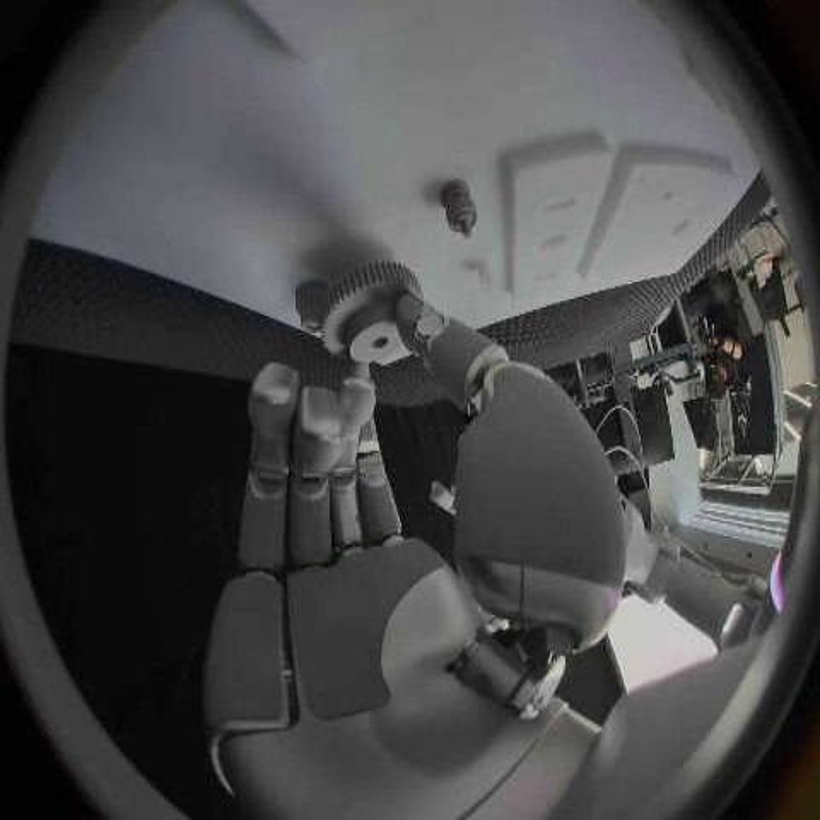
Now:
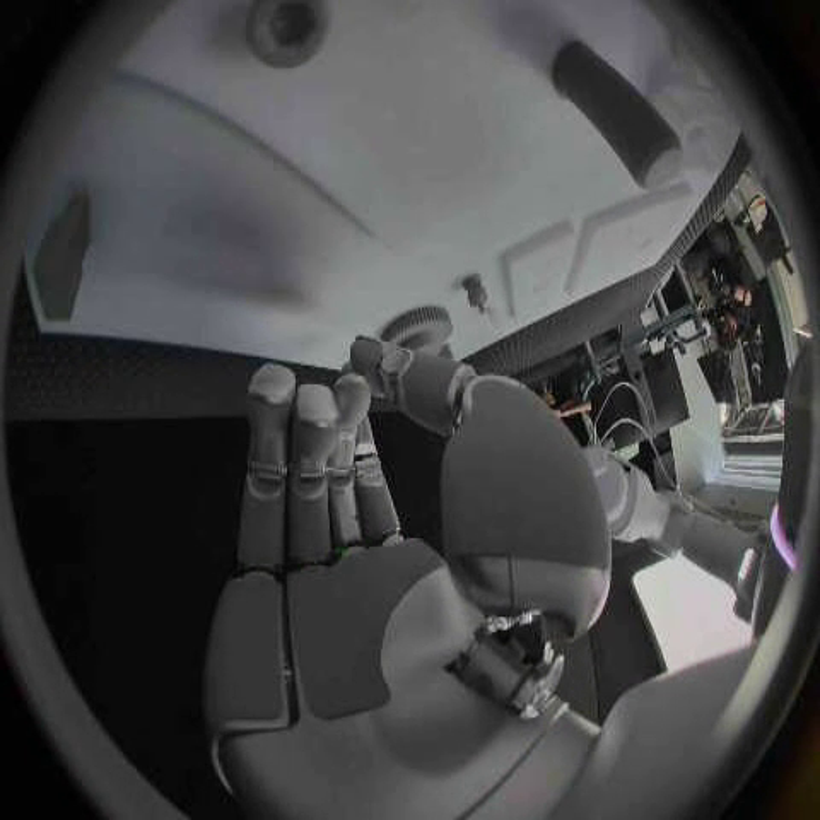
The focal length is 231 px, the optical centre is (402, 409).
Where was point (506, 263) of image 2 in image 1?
[509, 173]
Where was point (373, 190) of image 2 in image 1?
out of view
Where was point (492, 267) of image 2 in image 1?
[488, 175]
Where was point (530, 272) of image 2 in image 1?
[542, 205]
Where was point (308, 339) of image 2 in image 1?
[215, 254]
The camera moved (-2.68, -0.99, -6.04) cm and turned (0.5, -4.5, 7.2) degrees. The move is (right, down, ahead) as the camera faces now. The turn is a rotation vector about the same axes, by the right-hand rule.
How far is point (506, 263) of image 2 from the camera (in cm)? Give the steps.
Same point in image 1: (509, 173)
Lens distortion: too large to triangulate
Estimated depth ≈ 13.2 cm
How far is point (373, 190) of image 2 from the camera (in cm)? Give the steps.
Same point in image 1: out of view, so can't triangulate
Estimated depth ≈ 6.1 cm
